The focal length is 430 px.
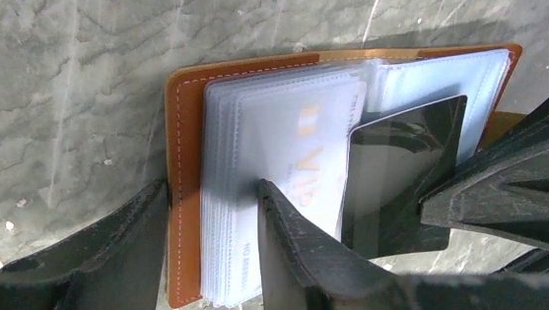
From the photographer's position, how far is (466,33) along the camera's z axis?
191 mm

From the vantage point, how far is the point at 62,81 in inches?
4.47

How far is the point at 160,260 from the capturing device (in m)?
0.130

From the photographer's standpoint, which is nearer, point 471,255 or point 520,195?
point 520,195

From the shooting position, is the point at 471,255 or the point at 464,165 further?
the point at 471,255

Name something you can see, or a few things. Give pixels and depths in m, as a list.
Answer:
- card holder (185, 184): 0.148 m

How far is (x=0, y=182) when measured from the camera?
0.389ft

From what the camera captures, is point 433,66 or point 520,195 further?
point 520,195

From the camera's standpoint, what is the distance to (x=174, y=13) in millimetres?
120

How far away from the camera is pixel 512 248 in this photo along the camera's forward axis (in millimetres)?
340

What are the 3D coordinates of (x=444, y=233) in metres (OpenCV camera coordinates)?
(0.083, 0.039, 0.222)

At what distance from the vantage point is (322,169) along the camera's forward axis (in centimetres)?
16.6

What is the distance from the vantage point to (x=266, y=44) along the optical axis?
0.466 ft

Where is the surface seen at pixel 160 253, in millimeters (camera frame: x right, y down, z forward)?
(-35, 30, 129)

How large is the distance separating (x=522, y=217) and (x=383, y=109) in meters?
0.082

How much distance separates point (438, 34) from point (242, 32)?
9.1 cm

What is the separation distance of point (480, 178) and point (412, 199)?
0.030m

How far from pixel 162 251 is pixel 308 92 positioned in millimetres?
70
